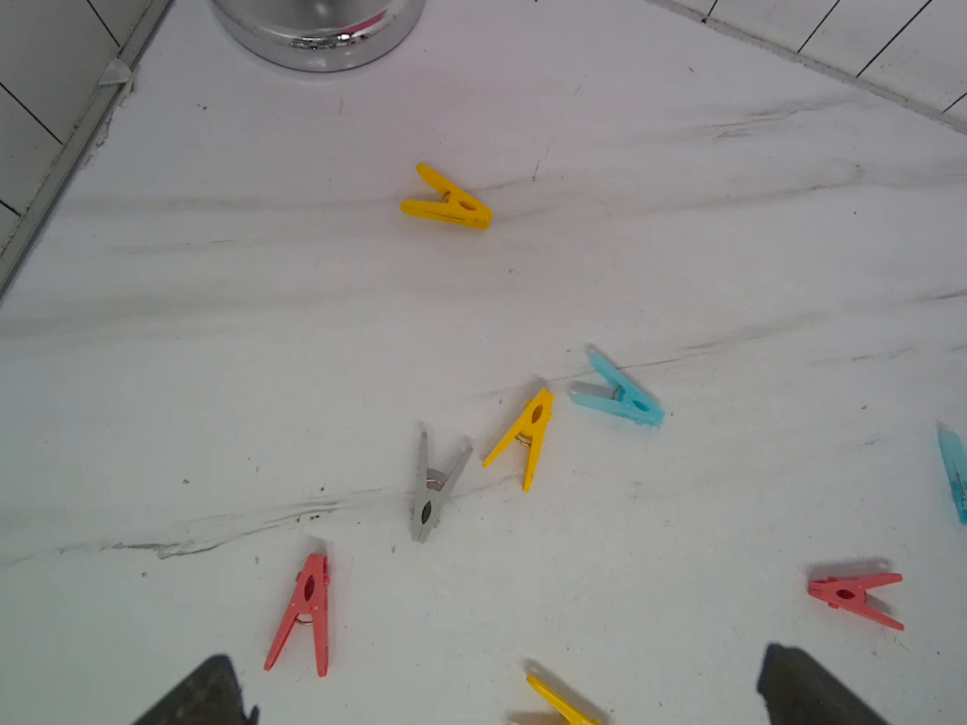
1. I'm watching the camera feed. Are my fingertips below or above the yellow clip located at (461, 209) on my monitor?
Below.
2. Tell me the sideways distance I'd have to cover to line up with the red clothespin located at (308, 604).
9 cm left.
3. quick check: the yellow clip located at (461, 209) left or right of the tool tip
Left.
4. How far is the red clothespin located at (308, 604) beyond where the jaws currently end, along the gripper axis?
13 cm.
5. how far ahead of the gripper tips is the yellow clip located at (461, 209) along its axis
28 cm.
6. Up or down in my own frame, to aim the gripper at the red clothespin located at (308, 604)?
Down.
